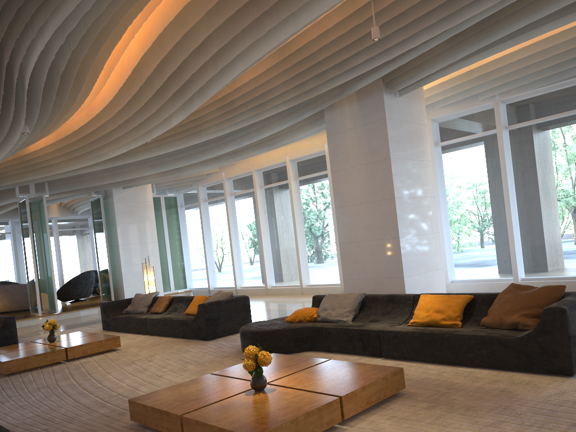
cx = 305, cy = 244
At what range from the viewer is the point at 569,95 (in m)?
8.37

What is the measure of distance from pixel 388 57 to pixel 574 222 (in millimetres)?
4602

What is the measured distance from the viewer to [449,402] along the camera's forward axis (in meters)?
3.77

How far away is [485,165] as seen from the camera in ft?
31.1

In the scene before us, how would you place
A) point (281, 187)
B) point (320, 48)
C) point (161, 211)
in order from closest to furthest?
point (320, 48), point (281, 187), point (161, 211)

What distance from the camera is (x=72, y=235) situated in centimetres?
2103

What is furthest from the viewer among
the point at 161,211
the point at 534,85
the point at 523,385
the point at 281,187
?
the point at 161,211

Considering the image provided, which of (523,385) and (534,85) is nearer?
(523,385)

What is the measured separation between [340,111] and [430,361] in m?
4.91

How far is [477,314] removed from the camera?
17.0 feet

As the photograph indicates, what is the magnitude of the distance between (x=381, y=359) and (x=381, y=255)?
2.99 metres

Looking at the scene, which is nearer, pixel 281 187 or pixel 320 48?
pixel 320 48

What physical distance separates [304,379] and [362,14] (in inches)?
166

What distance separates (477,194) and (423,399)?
6.56 meters

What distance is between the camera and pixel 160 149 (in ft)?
34.0

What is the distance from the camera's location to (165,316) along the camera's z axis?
8674 mm

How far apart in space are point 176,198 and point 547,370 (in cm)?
1411

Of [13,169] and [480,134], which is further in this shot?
[13,169]

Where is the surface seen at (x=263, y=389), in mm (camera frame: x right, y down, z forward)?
(-326, 1129, 3892)

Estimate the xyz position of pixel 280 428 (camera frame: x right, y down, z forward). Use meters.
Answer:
(-0.15, 1.14, 3.10)

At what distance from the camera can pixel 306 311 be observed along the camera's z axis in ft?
21.2

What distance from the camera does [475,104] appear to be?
30.4 ft

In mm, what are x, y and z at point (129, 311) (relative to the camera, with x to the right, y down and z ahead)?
(-3516, 1332, 9988)
